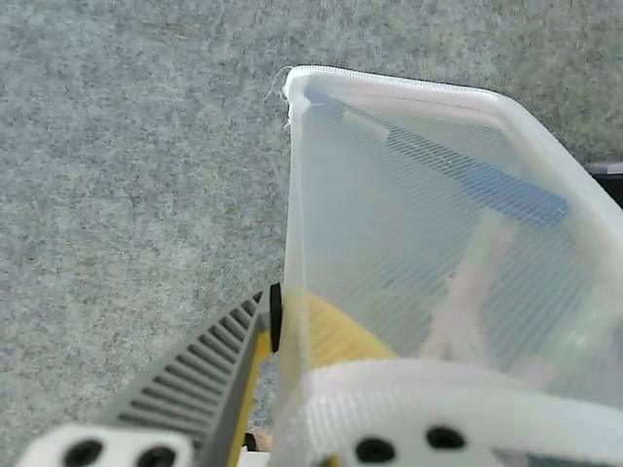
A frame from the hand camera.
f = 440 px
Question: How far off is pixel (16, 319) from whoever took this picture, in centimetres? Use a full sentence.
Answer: The distance from the camera to pixel (16, 319) is 19.0 centimetres.

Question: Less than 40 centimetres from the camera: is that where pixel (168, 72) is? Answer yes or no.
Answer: Yes.

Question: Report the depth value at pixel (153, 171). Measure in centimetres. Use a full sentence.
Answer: Along the camera's viewing axis, pixel (153, 171) is 20.8 centimetres out.

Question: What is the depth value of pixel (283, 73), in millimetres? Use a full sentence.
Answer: The distance from the camera to pixel (283, 73) is 206 millimetres.

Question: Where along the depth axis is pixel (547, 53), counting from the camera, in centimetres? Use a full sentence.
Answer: The distance between the lens and pixel (547, 53) is 20.5 centimetres.

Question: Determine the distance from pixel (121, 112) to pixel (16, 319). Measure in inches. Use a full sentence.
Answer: Between pixel (121, 112) and pixel (16, 319), the distance is 4.0 inches.

